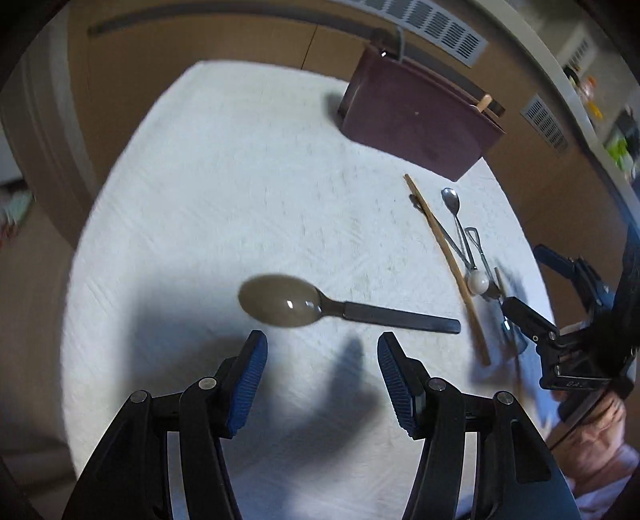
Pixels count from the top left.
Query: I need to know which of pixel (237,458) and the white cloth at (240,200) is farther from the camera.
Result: The white cloth at (240,200) is the more distant one.
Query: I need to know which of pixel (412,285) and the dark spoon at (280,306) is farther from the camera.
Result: Pixel (412,285) is the more distant one.
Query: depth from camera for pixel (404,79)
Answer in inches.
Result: About 6.6 in.
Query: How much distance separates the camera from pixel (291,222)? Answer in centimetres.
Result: 16.8 cm or so.
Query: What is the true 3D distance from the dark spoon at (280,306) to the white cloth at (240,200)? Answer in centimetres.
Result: Somewhere around 8.1 cm.
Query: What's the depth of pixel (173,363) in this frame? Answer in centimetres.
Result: 10.6 cm from the camera.
